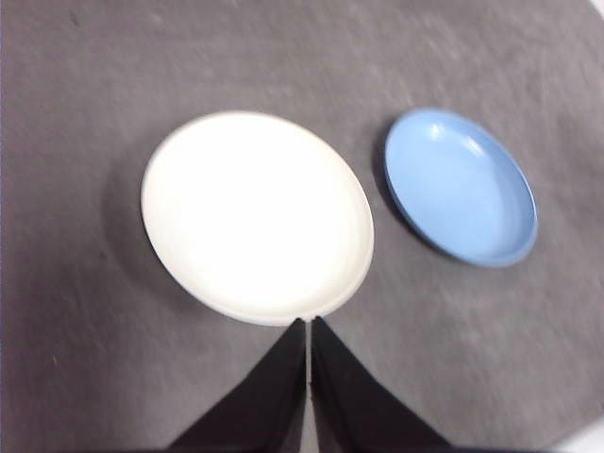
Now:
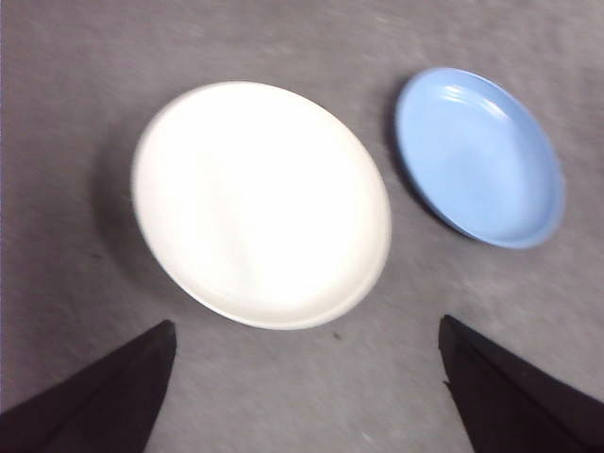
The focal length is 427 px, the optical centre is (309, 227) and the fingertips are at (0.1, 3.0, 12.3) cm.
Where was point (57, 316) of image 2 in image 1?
[61, 306]
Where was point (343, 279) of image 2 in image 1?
[329, 285]
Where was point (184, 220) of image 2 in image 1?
[185, 227]
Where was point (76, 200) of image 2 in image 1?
[88, 206]
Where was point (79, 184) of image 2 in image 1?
[93, 192]
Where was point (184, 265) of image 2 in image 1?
[182, 264]
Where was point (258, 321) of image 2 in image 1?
[245, 314]
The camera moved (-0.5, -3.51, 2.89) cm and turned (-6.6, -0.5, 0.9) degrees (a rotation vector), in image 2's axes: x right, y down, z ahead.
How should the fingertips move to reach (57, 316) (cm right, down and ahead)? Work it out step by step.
In image 1: (61, 306)
Lens distortion: small
With the camera's turn undone = (61, 306) rotated by (6.6, 0.5, -0.9) degrees = (70, 259)
Shift in y = 259 - 316 = -57 px
Pixels from centre = 259 - 227 = 32 px
Depth = (focal length * move down - pixels from centre * move ahead) / shift = (427 * (-3.51) - 32 * 2.89) / (-57) = (-1498.77 - 92.48) / (-57) = -1591.25 / (-57) = 27.9 cm
Right of the camera ~ -16.3 cm
Down from the camera ~ 5.8 cm
From the fingertips = (right, down, depth) - fingertips = (-16.3, 5.8, 27.9) - (0.1, 3.0, 12.3) = (-16.4, 2.8, 15.6) cm
Between the fingers? no
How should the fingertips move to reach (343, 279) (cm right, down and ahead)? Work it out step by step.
In image 1: (329, 285)
Lens distortion: small
With the camera's turn undone = (329, 285) rotated by (6.6, 0.5, -0.9) degrees = (333, 235)
Shift in y = 235 - 279 = -44 px
Pixels from centre = 235 - 227 = 8 px
Depth = (focal length * move down - pixels from centre * move ahead) / shift = (427 * (-3.51) - 8 * 2.89) / (-44) = (-1498.77 - 23.12) / (-44) = -1521.89 / (-44) = 34.6 cm
Right of the camera = (x - centre x) * depth / focal length = (343 - 309) * 34.6 / 427 = 2.8 cm
Down from the camera = (y - centre y) * depth / focal length = (279 - 227) * 34.6 / 427 = 4.2 cm
From the fingertips = (right, down, depth) - fingertips = (2.8, 4.2, 34.6) - (0.1, 3.0, 12.3) = (2.7, 1.2, 22.3) cm
Between the fingers? no
